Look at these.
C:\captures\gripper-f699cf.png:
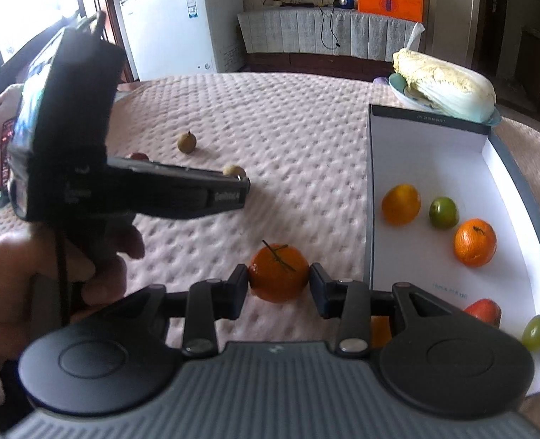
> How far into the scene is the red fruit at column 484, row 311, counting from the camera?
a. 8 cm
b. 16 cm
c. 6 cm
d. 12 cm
d
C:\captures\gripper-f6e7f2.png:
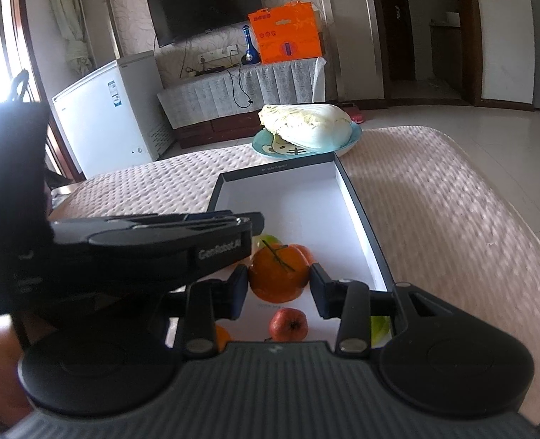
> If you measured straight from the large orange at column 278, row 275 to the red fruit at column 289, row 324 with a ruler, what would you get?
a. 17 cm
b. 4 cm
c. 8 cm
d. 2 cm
c
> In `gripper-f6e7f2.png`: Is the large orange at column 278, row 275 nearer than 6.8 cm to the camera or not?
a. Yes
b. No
b
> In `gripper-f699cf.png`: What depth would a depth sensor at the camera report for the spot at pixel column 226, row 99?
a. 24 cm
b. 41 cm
b
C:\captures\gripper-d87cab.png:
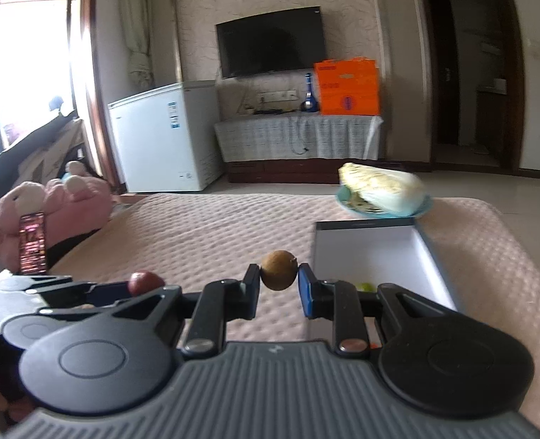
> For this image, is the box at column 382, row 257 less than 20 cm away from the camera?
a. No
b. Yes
a
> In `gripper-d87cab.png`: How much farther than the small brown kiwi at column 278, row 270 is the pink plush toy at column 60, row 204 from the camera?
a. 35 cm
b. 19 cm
a
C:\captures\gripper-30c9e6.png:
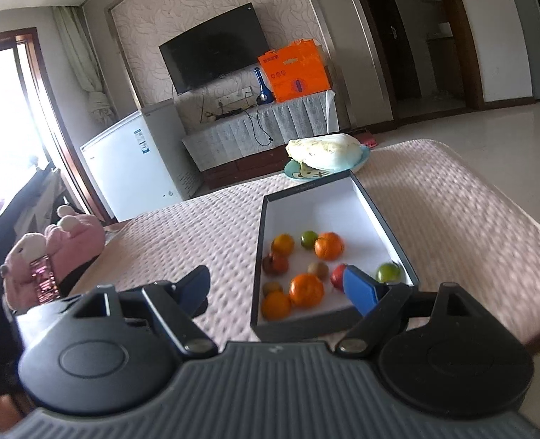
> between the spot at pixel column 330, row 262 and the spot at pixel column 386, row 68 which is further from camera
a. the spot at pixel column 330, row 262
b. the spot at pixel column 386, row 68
b
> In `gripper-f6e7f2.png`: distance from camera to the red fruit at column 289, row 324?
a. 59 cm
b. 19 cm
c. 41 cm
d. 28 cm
b
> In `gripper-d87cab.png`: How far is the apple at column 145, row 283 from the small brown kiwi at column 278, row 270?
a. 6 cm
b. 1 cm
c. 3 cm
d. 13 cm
d
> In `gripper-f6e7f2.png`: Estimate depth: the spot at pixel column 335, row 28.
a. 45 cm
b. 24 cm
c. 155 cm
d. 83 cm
c
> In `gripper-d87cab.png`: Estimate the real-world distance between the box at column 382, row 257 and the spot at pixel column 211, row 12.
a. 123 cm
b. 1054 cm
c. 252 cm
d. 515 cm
c
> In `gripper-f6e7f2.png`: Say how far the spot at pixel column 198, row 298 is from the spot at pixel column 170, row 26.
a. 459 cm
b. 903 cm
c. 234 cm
c
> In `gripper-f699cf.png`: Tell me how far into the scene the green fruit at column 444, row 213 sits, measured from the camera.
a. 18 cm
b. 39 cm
a
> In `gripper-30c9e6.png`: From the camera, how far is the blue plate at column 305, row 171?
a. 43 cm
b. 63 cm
b
